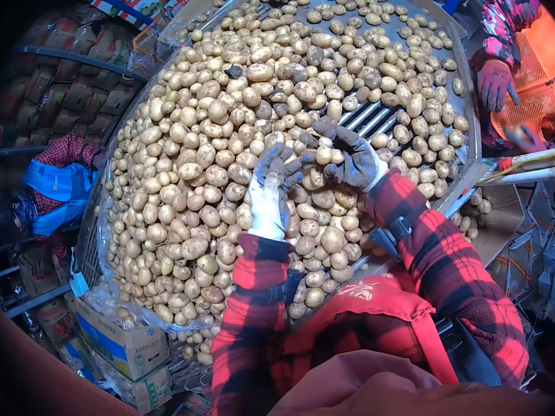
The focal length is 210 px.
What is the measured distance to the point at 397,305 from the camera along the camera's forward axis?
8.50 inches

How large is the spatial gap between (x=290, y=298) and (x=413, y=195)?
30.9cm

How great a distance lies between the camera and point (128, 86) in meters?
1.427

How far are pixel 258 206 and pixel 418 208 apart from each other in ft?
0.916

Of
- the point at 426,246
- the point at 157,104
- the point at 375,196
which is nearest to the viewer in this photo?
the point at 426,246

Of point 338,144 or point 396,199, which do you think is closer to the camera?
point 396,199

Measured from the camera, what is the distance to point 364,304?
0.231 meters

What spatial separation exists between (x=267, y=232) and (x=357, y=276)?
32.5 cm

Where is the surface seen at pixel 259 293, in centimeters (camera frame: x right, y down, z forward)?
(-3.2, 14.5, 33.9)

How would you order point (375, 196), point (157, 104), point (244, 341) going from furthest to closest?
point (157, 104)
point (375, 196)
point (244, 341)

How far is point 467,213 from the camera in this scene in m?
0.544

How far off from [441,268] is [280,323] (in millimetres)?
292

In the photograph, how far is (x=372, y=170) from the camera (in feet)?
1.173

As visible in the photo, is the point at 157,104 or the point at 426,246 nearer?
the point at 426,246

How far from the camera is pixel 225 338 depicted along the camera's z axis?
1.049 ft

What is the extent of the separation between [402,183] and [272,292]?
299 millimetres

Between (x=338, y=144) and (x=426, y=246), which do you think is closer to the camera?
(x=426, y=246)

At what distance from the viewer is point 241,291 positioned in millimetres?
352

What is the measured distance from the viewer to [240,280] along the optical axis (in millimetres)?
334

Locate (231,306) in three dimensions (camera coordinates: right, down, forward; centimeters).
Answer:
(-8.4, 17.3, 34.4)

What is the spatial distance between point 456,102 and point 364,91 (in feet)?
1.028

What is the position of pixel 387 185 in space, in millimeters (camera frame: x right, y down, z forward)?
(195, -42, 340)

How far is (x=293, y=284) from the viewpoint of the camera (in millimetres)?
391
